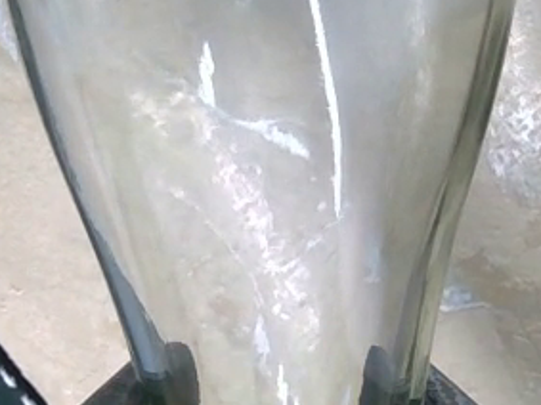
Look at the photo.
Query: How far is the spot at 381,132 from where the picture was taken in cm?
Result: ~20.7 centimeters
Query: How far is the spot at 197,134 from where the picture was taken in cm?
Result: ~19.1 centimeters
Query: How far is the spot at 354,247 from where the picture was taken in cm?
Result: ~20.1 centimeters
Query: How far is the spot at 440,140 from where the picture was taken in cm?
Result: ~21.2 centimeters
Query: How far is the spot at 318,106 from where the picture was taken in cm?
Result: ~20.3 centimeters
